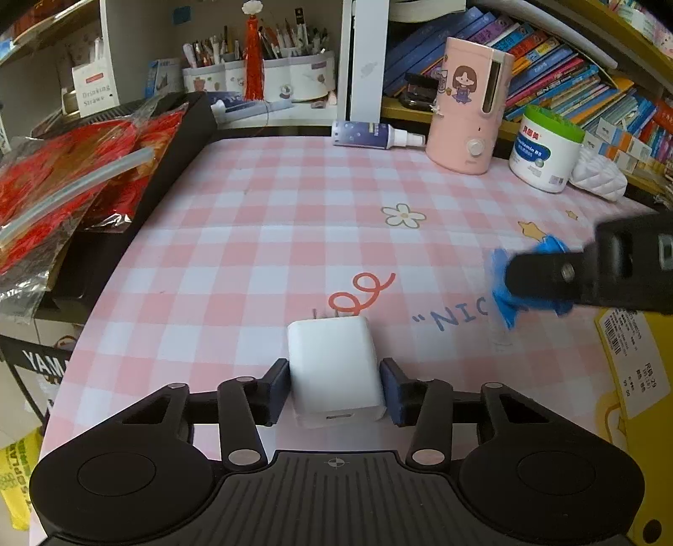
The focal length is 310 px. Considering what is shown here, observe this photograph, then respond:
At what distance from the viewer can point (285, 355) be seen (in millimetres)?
180

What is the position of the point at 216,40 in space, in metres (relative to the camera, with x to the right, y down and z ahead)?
(-0.246, -0.508, 0.452)

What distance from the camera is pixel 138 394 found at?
0.503 feet

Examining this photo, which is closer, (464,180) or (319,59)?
(464,180)

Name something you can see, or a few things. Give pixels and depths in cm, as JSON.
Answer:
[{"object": "pink checked tablecloth", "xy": [295, 219], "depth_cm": 26.7}, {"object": "white plastic plug-in charger block", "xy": [335, 370], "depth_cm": 14.0}]

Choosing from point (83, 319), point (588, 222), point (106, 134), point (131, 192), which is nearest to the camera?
point (83, 319)

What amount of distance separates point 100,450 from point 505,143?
0.541m

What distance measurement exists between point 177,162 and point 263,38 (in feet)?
1.103

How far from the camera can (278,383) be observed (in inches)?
4.65

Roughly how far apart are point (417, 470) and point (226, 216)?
26.3 cm

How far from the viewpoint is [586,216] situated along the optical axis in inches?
12.64

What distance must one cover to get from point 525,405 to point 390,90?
1.617ft

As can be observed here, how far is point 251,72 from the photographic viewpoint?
1.056 feet

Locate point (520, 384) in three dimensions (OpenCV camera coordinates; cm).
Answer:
(11.5, 6.0, 16.9)

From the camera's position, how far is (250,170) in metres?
0.328

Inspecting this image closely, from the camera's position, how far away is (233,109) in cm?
44.6

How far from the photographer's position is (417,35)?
1.137ft

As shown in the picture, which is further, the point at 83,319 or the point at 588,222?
the point at 588,222
